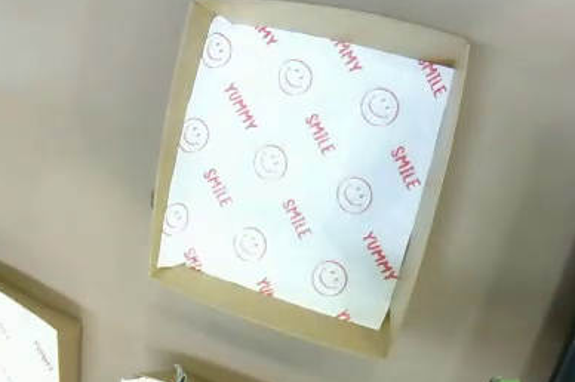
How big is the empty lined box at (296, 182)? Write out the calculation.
Real size ≈ 15.2 cm
Edge pixels: (266, 325), (334, 10)
Size in pixels = √((334 - 266)² + (325 - 10)²) = 322 px
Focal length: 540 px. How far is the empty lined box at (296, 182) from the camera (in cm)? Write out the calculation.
Depth = focal length × real size / size in pixels = 540 × 15.2 / 322 = 25.5 cm
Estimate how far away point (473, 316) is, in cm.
24.7
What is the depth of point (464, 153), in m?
0.232
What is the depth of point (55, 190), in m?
0.311
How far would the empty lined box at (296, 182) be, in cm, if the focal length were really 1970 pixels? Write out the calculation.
Depth = focal length × real size / size in pixels = 1970 × 15.2 / 322 = 93.0 cm
